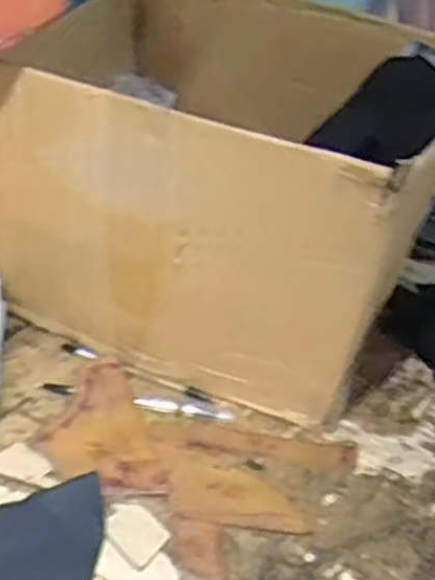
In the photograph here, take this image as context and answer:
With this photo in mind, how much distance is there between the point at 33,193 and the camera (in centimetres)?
59.9

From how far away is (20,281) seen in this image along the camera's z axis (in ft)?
2.14

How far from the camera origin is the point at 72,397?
61.0cm

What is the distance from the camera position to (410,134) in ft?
2.55

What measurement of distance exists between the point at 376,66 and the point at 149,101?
0.33 m

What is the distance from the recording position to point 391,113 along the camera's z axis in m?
0.77

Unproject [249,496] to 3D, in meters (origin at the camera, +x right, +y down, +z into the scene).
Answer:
(0.022, 0.141, 0.547)

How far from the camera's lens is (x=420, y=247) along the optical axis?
2.967 ft

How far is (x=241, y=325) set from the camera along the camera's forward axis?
602 mm

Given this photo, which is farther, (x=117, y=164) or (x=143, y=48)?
(x=143, y=48)

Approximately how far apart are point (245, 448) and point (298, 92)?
1.361 ft

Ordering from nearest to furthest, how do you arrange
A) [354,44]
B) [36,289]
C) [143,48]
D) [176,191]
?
[176,191] → [36,289] → [354,44] → [143,48]

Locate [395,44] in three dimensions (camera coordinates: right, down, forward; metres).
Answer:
(0.168, -0.233, 0.749)

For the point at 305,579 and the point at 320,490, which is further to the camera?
the point at 320,490

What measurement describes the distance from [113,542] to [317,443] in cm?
18.3

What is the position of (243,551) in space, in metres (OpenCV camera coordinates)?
(0.016, 0.167, 0.513)

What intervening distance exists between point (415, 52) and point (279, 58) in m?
0.14

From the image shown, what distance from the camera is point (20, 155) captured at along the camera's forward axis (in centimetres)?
58.5

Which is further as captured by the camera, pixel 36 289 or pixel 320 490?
pixel 36 289

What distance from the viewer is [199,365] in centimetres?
63.3

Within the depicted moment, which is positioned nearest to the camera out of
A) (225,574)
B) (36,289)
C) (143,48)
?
(225,574)

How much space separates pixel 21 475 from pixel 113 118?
0.25m
